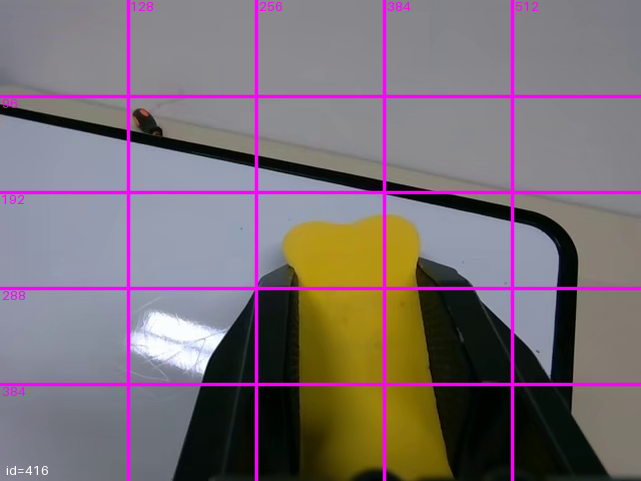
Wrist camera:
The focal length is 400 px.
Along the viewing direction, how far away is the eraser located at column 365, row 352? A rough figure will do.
~0.09 metres

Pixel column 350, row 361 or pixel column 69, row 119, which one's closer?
pixel column 350, row 361

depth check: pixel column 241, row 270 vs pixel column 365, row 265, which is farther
pixel column 241, row 270

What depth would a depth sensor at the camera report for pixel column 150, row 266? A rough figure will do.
~0.13 metres

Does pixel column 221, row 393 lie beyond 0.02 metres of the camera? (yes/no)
yes

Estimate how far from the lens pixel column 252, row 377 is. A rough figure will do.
~0.06 metres

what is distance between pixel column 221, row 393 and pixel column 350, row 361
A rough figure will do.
~0.03 metres

